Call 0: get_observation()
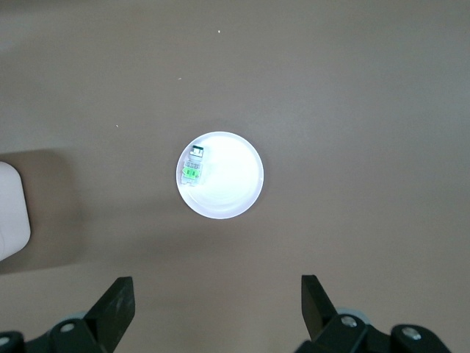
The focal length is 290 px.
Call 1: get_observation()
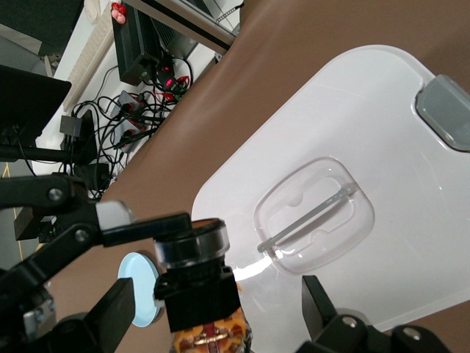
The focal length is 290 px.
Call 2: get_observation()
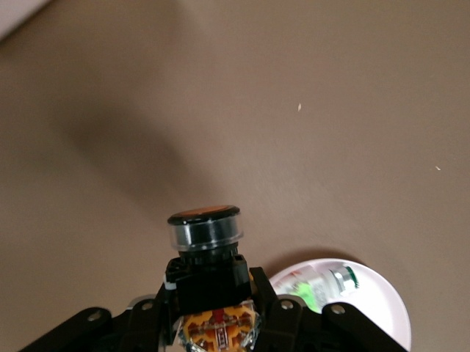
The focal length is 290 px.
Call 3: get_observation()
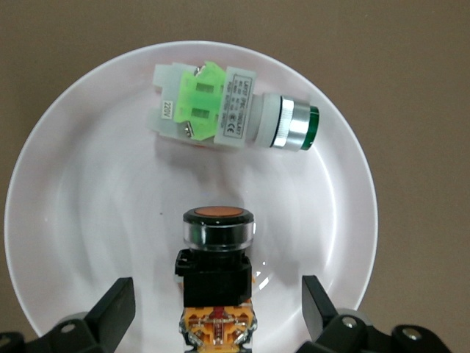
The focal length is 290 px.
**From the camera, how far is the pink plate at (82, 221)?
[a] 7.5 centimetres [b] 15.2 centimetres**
[b]

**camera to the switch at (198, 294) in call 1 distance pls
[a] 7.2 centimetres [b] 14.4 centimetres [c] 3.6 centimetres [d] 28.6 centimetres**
[b]

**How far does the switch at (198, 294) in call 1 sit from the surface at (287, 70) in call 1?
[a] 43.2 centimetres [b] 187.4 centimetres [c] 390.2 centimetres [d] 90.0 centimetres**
[a]

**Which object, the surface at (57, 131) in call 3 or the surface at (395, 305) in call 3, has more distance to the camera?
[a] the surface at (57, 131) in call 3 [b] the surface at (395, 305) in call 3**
[b]

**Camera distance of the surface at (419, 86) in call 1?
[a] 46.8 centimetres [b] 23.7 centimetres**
[b]

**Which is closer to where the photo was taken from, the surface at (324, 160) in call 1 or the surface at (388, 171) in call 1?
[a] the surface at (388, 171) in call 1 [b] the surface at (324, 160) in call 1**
[a]

